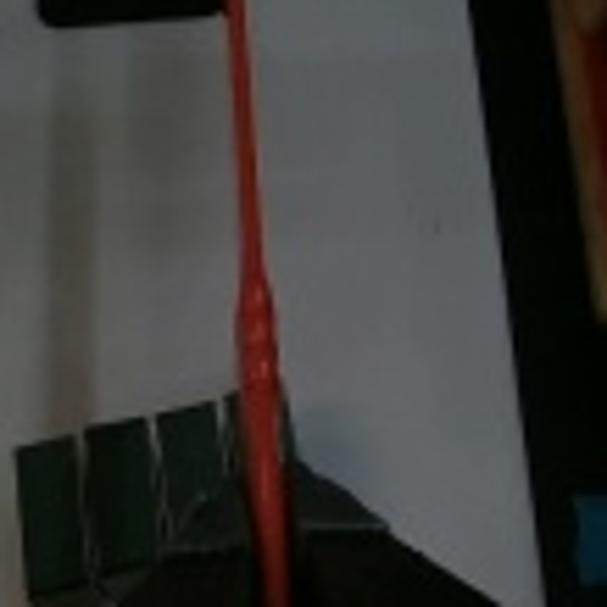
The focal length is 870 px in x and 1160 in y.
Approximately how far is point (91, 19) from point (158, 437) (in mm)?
158

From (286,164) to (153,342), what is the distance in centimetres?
7.6

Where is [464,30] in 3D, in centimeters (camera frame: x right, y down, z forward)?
(6.5, -8.3, 37.2)

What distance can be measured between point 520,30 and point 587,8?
0.04 metres

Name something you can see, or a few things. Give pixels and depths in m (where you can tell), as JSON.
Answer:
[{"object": "white board", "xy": [75, 208], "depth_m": 0.337}, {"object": "blade", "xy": [247, 208]}, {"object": "sushi roll", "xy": [180, 509]}]

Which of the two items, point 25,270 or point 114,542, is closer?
point 114,542

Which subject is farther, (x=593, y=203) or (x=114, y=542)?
(x=593, y=203)

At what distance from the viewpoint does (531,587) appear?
0.995 ft

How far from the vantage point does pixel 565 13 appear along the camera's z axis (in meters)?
0.37

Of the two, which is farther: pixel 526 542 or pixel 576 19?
pixel 576 19

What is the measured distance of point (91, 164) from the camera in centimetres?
34.3

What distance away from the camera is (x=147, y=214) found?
1.109ft

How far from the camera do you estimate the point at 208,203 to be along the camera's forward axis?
34.1 centimetres

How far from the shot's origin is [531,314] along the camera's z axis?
33.7cm

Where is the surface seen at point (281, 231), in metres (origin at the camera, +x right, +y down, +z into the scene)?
(-0.009, -0.020, 0.339)

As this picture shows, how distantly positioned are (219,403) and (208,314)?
57mm

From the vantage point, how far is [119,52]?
36.0cm

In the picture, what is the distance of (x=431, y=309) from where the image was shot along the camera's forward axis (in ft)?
1.09
